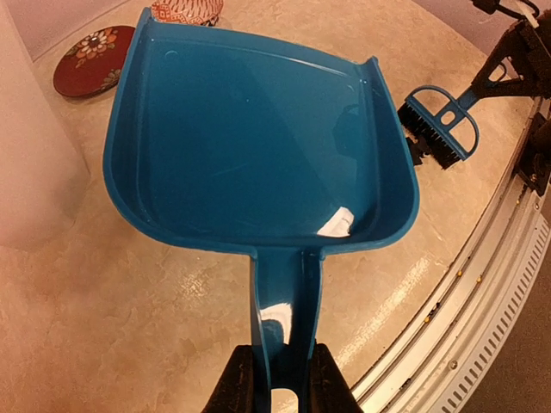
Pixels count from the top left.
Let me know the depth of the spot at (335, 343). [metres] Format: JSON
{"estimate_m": 0.277}
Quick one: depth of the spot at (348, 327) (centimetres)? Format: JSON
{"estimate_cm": 28.3}
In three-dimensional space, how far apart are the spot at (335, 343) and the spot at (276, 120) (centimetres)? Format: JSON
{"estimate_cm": 23.6}
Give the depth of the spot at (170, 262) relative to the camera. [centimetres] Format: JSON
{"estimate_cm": 29.5}
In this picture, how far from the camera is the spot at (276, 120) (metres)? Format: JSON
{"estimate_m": 0.125}
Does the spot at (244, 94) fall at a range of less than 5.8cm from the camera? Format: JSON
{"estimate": false}
